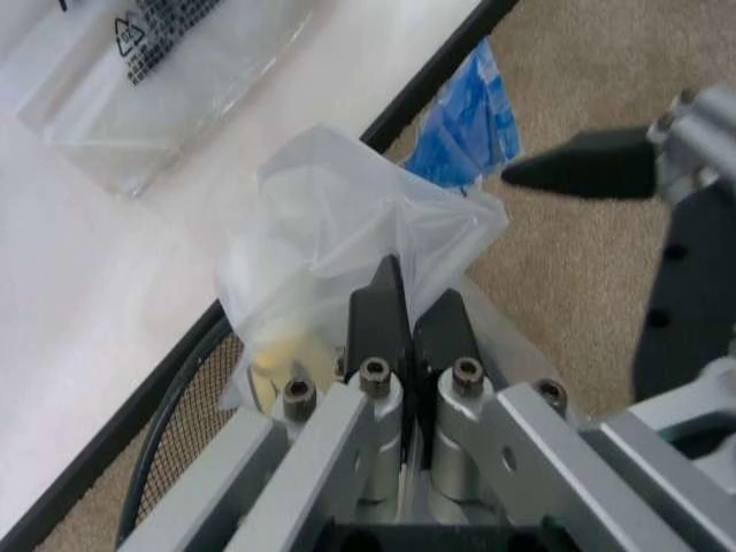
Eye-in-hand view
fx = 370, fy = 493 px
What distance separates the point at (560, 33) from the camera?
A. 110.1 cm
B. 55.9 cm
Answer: B
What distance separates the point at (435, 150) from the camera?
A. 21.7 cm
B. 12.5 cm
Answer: A
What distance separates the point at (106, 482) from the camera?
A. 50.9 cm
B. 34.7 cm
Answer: A
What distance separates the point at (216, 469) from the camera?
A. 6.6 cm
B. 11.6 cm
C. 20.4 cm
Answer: A
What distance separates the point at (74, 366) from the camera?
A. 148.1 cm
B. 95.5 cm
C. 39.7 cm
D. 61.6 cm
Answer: C
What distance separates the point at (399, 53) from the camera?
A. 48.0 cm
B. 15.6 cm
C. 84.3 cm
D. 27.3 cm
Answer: A
